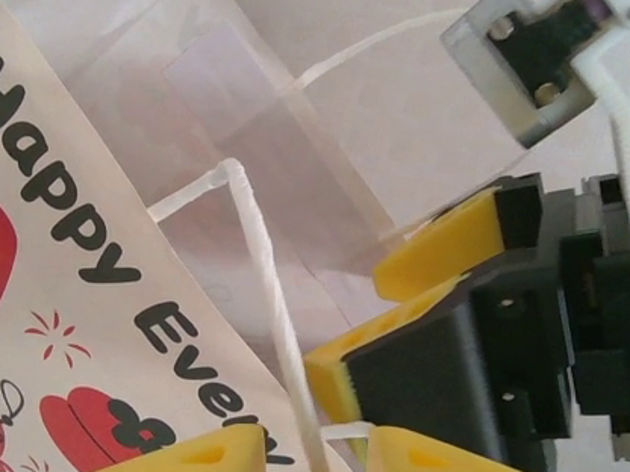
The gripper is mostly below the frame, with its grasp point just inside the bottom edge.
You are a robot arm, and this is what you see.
**Question:** Along the line the hand is pointing, how far ahead of the fingertips does the paper gift bag seen at (28, 341) lie?
**Answer:** Around 83 millimeters.

**Question:** How far do I need to slide sideways to line up with the paper gift bag seen at (28, 341)?
**Answer:** Left by 93 millimeters.

